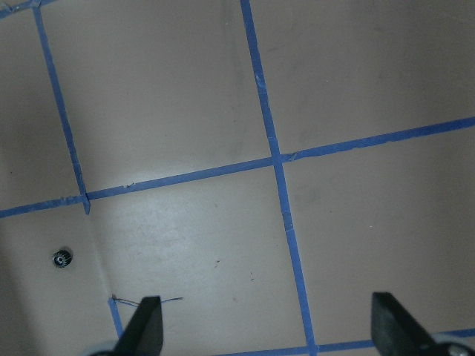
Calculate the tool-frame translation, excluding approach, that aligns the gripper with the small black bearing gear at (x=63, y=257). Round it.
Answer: Left: 24 centimetres, then down: 7 centimetres.
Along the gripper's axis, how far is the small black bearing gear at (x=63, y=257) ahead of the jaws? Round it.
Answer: 28 centimetres.
